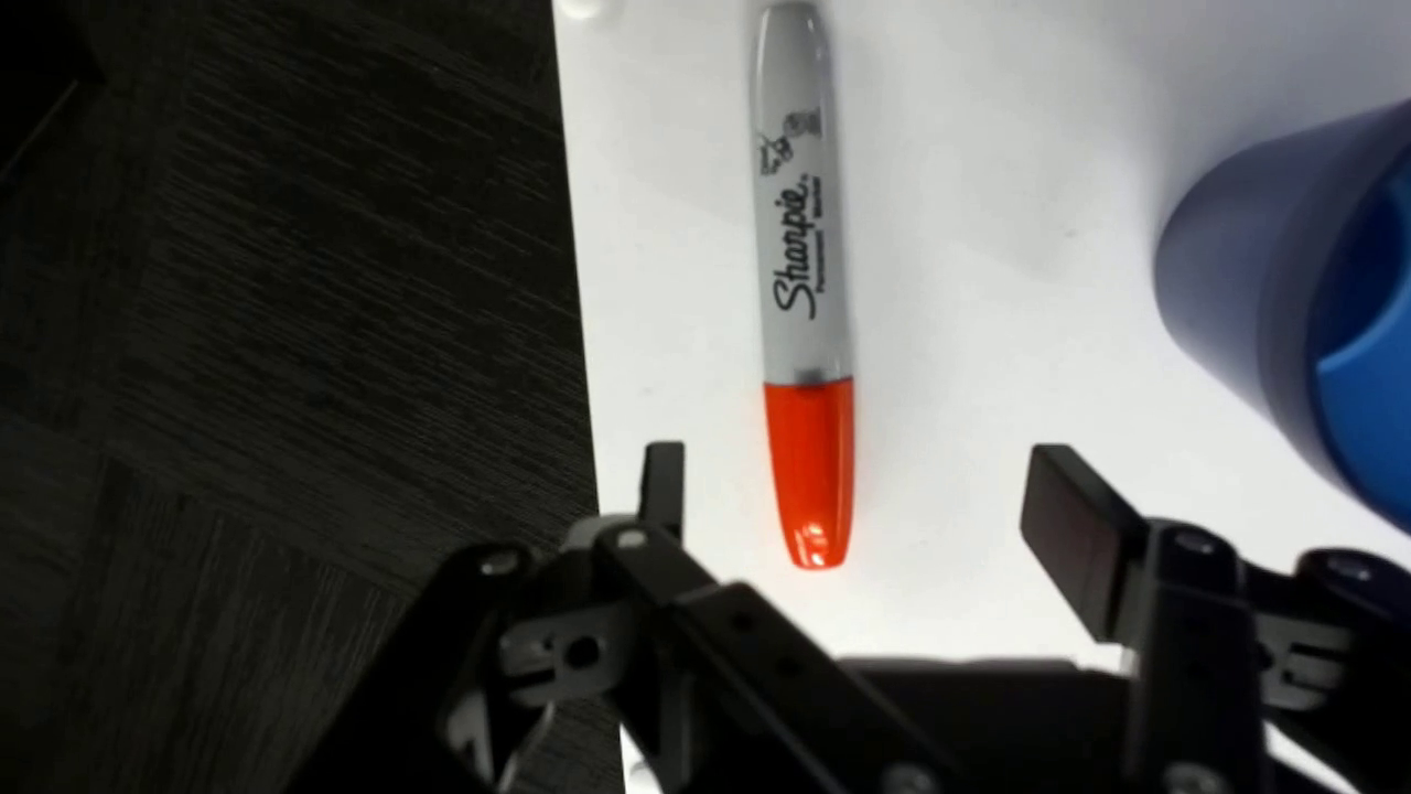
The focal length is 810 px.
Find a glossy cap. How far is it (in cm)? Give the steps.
Pixel: (811, 474)
Edges: (774, 479), (852, 473)
Size in the image = √((852 − 774)² + (479 − 473)²) = 78 px
True size ≈ 2.1 cm
Depth = focal length × true size ÷ size in the image = 810 × 2.1 ÷ 78 = 21.8 cm
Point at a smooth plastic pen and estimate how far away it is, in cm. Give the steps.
Pixel: (795, 265)
Edges: (759, 288), (847, 283)
Size in the image = √((847 − 759)² + (288 − 283)²) = 88 px
True size ≈ 2.2 cm
Depth = focal length × true size ÷ size in the image = 810 × 2.2 ÷ 88 = 20.3 cm
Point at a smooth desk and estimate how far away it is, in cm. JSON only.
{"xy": [980, 376], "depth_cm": 20.7}
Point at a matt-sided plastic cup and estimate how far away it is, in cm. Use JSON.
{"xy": [1230, 265], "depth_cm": 15.1}
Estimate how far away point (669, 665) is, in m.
0.097
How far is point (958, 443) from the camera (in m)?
0.213
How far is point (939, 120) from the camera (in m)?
0.193
